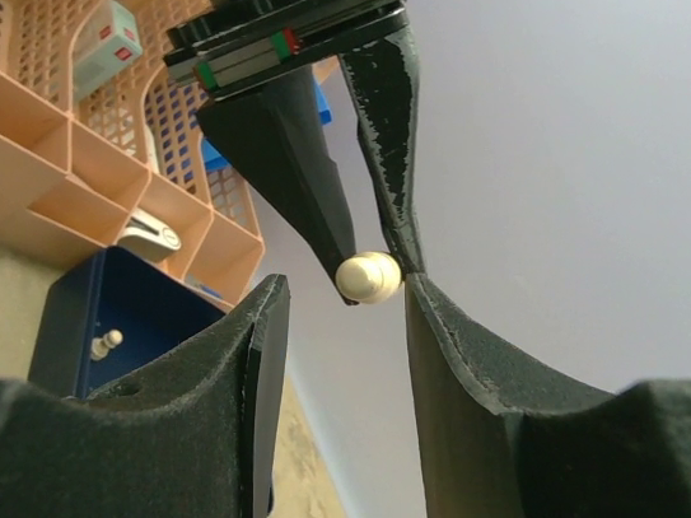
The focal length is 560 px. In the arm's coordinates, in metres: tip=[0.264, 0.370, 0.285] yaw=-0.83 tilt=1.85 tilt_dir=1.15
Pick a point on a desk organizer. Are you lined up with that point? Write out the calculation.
Desk organizer: at (17, 161)
Going straight down, the gripper lands at: (345, 282)
Error right in the image ≈ -0.102 m
Error up in the image ≈ 0.215 m
Image right, in the arm's axes = (cos(yaw), sin(yaw)) = (cos(-0.83), sin(-0.83)) = (0.675, -0.738)
Image up, in the arm's axes = (-sin(yaw), cos(yaw)) = (0.738, 0.675)
Move = error right × image right + error up × image up = -0.102 × (0.675, -0.738) + 0.215 × (0.738, 0.675) = (0.090, 0.220) m
Target = tip + move = (0.264, 0.370) + (0.090, 0.220) = (0.354, 0.590) m
Length of the move = √(0.090² + 0.220²) = 0.238 m
Lined up (within 0.02 m)? 0.238 ≥ 0.02, so no
